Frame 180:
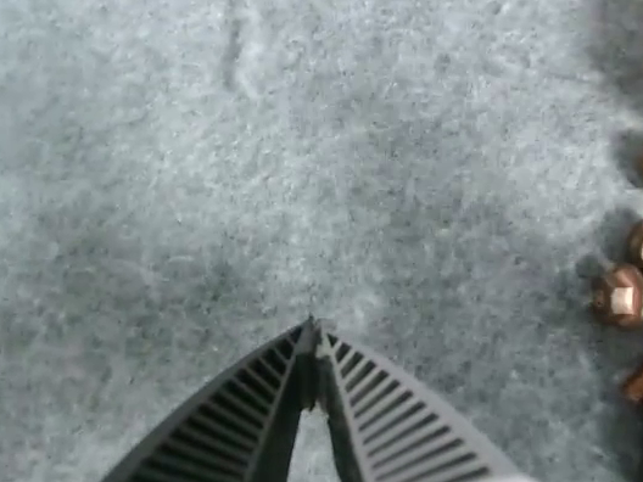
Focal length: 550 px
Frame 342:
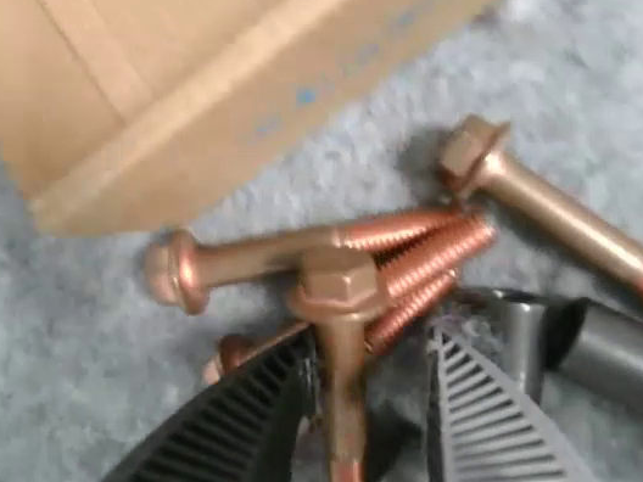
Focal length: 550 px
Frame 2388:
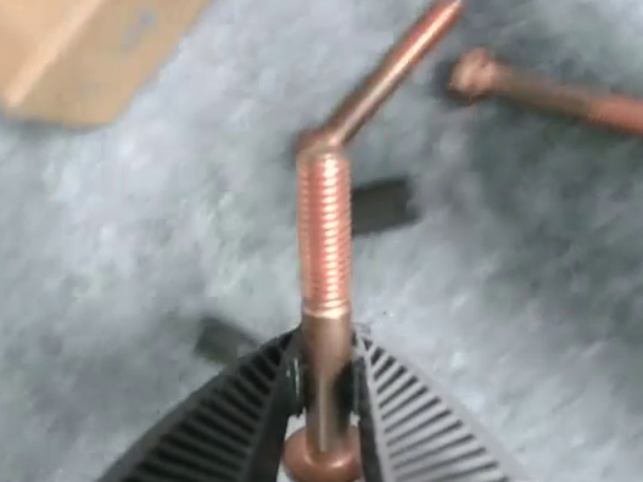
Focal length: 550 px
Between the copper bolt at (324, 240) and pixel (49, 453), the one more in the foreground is the copper bolt at (324, 240).
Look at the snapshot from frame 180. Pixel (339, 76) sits 21 centimeters from the camera.
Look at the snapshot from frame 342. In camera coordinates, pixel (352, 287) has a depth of 10 centimeters.
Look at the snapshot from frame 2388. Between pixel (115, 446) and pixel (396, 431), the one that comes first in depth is pixel (396, 431).
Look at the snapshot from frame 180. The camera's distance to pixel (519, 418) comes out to 17 centimeters.
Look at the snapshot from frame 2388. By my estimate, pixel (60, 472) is 24 centimeters from the camera.
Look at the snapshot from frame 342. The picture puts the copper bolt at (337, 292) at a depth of 10 centimeters.
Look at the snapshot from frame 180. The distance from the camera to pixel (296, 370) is 12 centimeters.
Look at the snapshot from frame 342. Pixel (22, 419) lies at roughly 15 centimeters from the camera.
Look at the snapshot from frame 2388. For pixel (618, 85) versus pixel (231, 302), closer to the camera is pixel (618, 85).
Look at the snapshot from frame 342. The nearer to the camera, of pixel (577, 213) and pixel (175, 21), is pixel (577, 213).
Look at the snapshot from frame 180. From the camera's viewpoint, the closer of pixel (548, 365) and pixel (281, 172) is pixel (548, 365).
